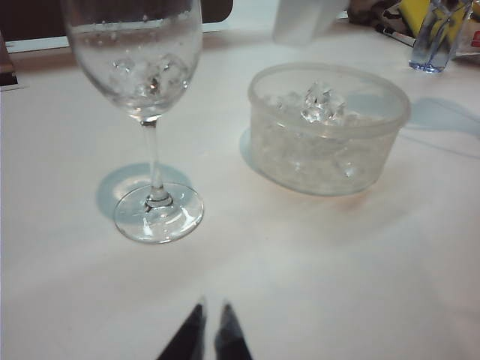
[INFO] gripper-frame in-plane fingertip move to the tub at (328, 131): 75 mm right; 21 mm down
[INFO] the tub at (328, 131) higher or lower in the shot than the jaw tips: higher
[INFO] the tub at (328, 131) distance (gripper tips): 215 mm
